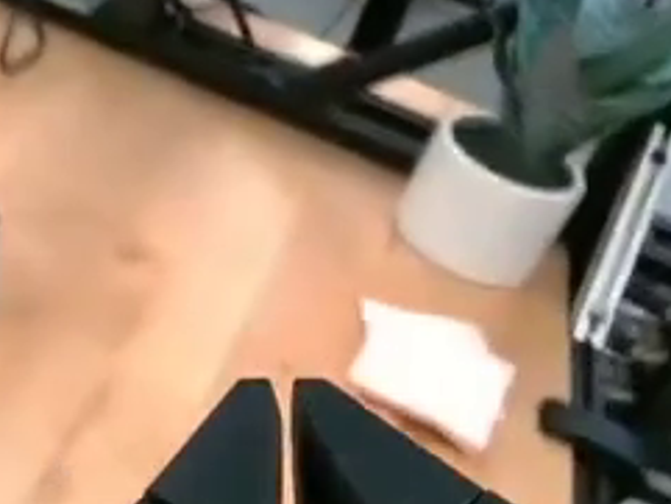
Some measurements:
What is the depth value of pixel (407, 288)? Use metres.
0.578 metres
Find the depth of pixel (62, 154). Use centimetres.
54.7 centimetres
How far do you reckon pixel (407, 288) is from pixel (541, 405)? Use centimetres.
10.6 centimetres
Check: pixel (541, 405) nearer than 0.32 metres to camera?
no
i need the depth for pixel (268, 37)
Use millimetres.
745 millimetres
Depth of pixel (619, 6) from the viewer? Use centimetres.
55.4 centimetres
